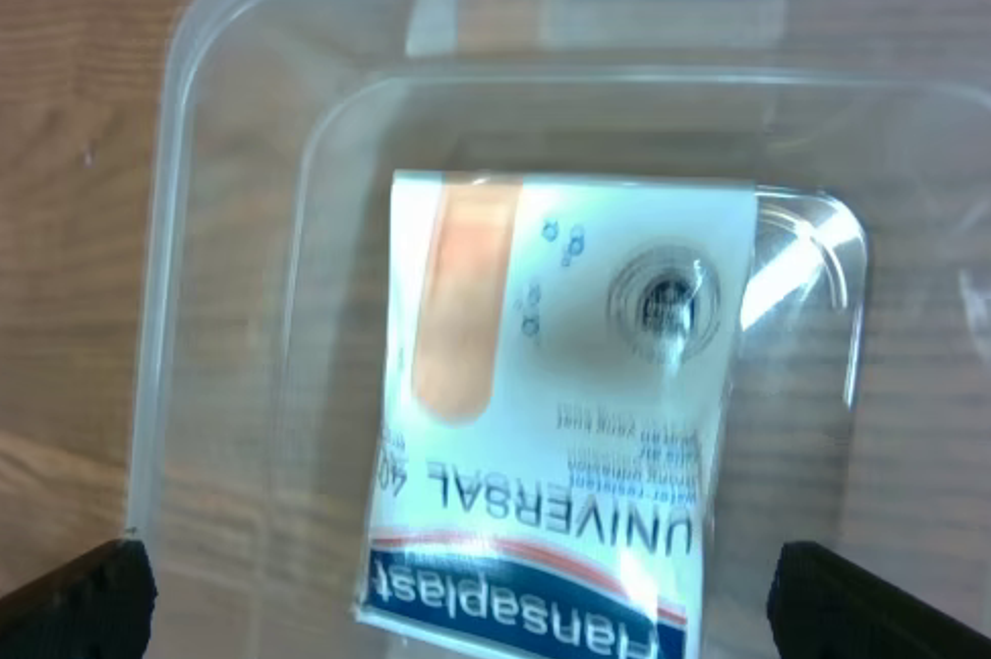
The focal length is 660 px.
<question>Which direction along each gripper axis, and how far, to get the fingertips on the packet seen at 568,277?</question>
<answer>right by 0.024m, up by 0.026m and forward by 0.058m</answer>
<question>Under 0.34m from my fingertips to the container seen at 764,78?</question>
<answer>yes</answer>
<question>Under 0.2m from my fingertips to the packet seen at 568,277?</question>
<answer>yes</answer>
